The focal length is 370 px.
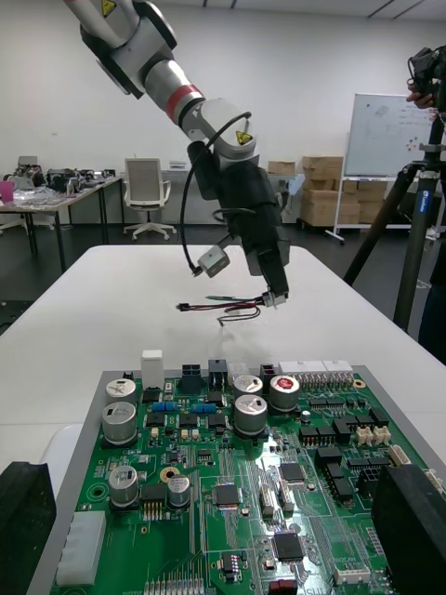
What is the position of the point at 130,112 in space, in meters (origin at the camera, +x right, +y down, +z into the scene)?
(-1.128, -2.414, 4.693)

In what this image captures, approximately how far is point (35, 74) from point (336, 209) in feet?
13.575

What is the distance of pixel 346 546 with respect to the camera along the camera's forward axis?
14.6 cm

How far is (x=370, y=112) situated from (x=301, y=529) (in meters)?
5.019

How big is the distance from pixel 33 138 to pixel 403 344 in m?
5.207

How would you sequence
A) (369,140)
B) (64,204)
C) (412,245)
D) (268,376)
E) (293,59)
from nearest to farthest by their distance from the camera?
(268,376) → (412,245) → (64,204) → (369,140) → (293,59)

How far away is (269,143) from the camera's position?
5049 mm

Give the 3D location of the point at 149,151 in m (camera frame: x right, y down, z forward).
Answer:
(-0.920, -1.976, 4.876)

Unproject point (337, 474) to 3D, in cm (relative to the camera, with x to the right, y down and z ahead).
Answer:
(5.7, 8.4, 17.3)

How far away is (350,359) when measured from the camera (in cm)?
56.7

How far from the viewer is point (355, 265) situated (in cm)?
128.0

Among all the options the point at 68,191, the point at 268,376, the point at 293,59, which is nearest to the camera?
the point at 268,376

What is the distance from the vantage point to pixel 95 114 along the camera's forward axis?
4.622 metres

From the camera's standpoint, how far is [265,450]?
0.192 meters

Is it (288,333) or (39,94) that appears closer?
(288,333)

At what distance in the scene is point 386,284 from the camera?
10.551 feet

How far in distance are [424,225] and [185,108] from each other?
0.722 metres

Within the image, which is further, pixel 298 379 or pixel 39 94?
pixel 39 94

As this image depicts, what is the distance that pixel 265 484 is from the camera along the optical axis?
16.8cm

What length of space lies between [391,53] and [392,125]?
1346 mm

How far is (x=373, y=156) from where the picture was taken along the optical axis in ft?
14.565

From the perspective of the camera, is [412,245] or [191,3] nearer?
[412,245]

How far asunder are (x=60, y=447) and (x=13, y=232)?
518.1 cm
